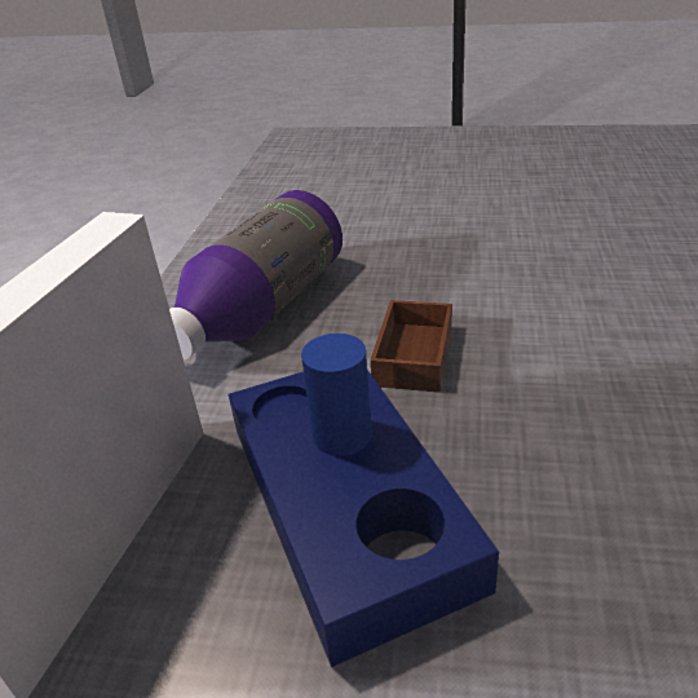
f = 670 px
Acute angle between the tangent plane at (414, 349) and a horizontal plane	0°
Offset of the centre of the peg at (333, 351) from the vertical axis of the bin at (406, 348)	11 cm
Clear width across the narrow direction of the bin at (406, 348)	4 cm
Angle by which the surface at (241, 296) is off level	68°
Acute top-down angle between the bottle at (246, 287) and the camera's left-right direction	62°
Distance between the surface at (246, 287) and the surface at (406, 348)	11 cm
